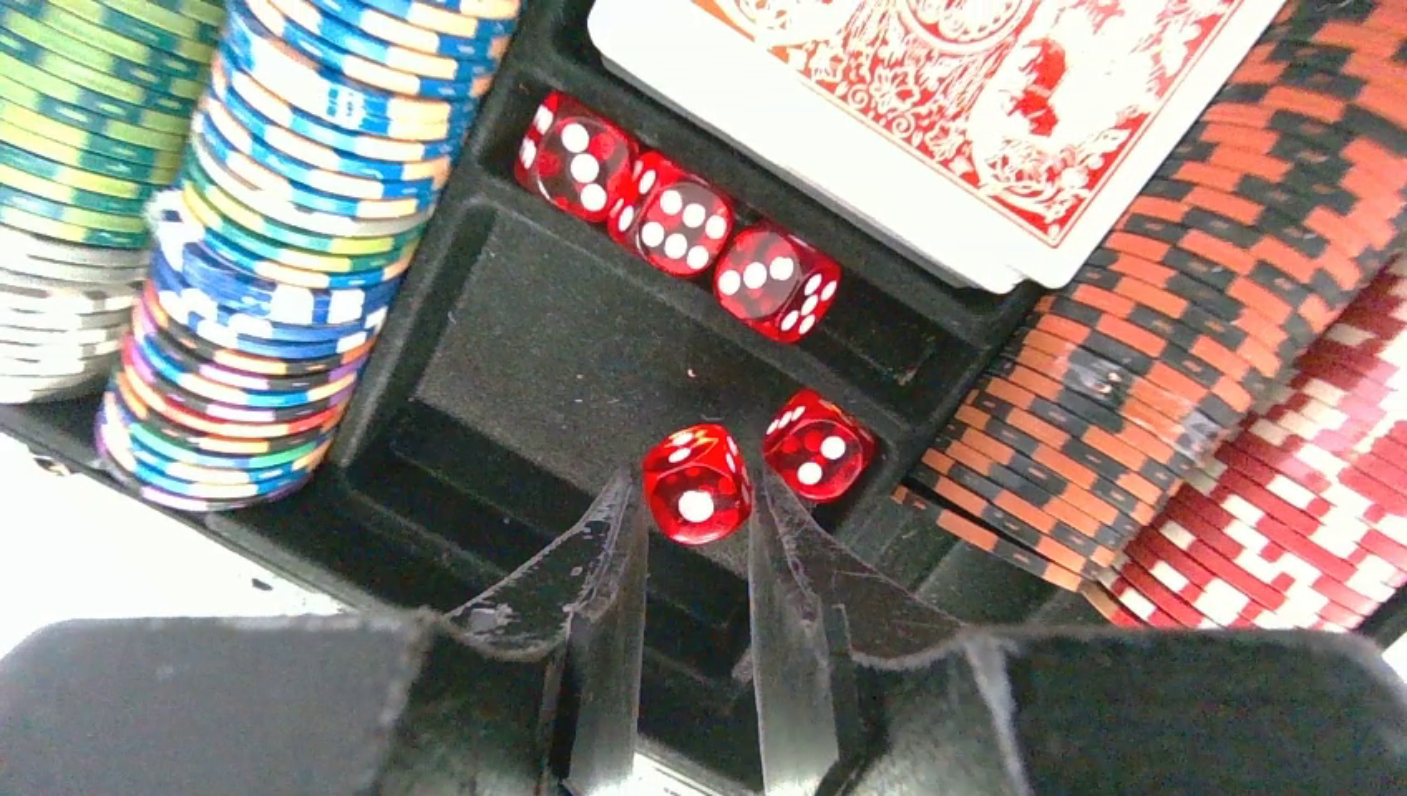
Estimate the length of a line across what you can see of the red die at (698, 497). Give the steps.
Physical size ≈ 2.3 cm
Opposite edges: (679, 429), (711, 541)
Size in pixels = √((711 - 679)² + (541 - 429)²) = 116 px
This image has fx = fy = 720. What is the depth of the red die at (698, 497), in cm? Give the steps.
Distance from the camera = focal length · physical size / size in pixels = 720 · 2.3 / 116 = 14.3 cm
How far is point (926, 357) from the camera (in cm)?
15.2
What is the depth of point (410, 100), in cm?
11.3
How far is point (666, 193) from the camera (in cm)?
12.4
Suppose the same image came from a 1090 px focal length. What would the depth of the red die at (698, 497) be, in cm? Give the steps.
Distance from the camera = focal length · physical size / size in pixels = 1090 · 2.3 / 116 = 21.6 cm
